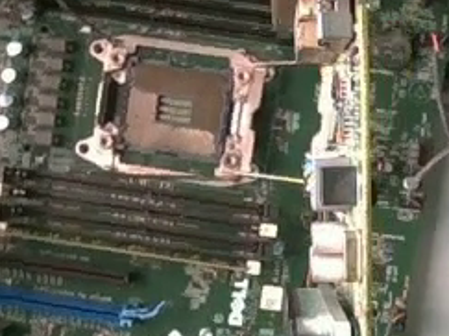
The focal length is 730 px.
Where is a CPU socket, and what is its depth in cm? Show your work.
Location: (174, 100)
Edge pixels: (97, 99), (251, 120)
Span in the image = √((251 − 97)² + (120 − 99)²) = 155 px
Real span ≈ 8.6 cm
Distance from the camera = focal length × real span ÷ span in the image = 730 × 8.6 ÷ 155 = 40.5 cm
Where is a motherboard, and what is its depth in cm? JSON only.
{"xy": [133, 174], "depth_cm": 40.3}
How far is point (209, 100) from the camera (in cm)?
40.2
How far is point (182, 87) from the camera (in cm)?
40.2
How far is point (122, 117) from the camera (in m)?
0.402
